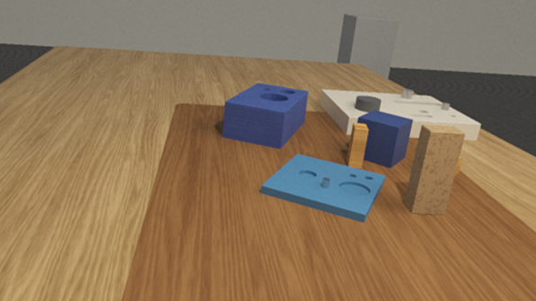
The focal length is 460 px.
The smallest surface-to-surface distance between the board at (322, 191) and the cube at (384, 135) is 4.8 centimeters.
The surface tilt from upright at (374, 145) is 0 deg.
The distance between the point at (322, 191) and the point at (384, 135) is 14.3 centimeters.
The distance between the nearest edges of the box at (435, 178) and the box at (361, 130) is 8.9 centimeters.
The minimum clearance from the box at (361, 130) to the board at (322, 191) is 1.7 centimeters.
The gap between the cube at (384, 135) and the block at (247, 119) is 8.8 centimeters.
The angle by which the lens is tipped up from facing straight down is 69 deg.
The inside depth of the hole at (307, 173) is 0.4 centimeters.
